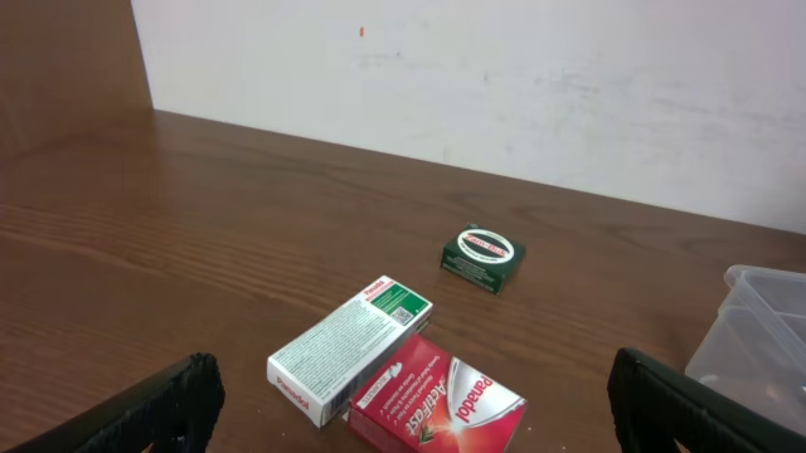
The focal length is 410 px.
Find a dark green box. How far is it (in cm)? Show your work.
Location: (482, 257)
Edges: (451, 240), (513, 271)
Apparent size = sqrt((513 - 451)^2 + (271 - 240)^2) = 69 px
Real size: about 6.5 cm
Depth = focal length * real size / apparent size = 410 * 6.5 / 69 = 38.6 cm
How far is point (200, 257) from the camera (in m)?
0.377
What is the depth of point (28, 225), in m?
0.388
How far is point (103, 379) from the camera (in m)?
0.263
